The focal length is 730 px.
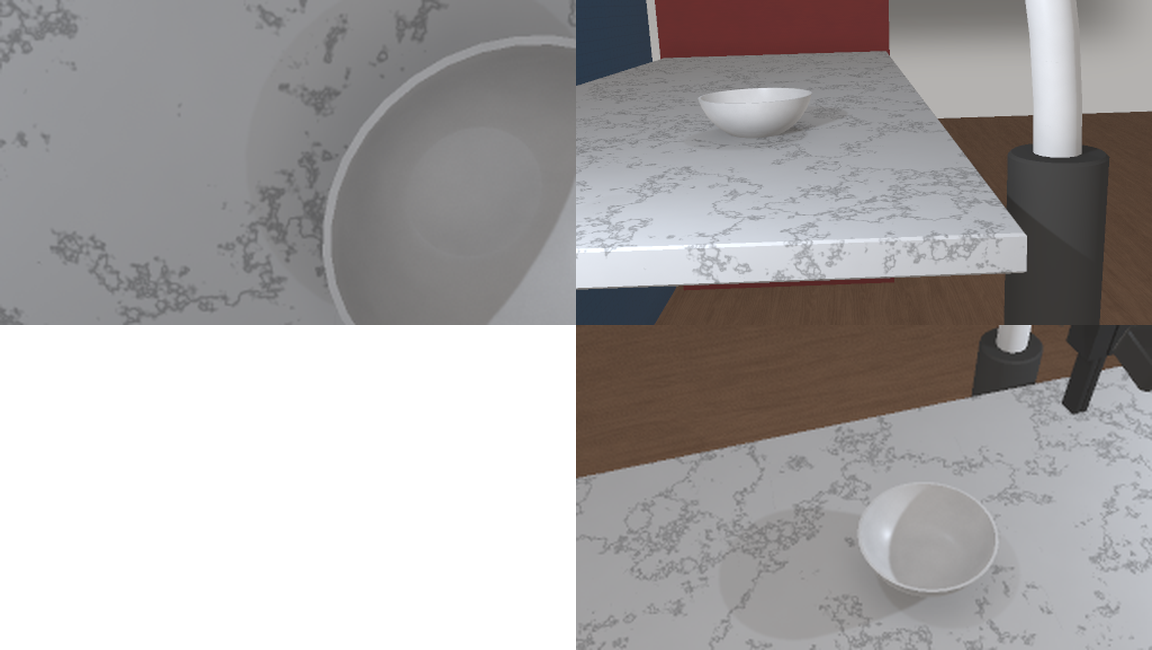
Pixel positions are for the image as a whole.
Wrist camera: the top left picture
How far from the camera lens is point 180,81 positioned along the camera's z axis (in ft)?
0.948

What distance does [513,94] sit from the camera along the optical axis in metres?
0.294

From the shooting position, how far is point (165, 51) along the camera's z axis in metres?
0.285

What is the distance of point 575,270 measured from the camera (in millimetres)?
311

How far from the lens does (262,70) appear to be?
0.291 metres

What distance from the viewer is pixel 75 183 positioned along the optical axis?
0.296 metres

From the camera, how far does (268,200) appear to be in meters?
0.307

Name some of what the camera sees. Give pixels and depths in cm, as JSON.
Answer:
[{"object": "bowl", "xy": [517, 219], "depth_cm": 31.6}]

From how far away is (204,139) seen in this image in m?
0.297
